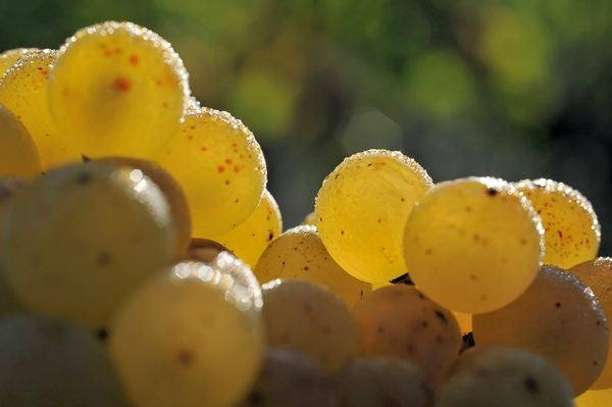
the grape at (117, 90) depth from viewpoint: 6in
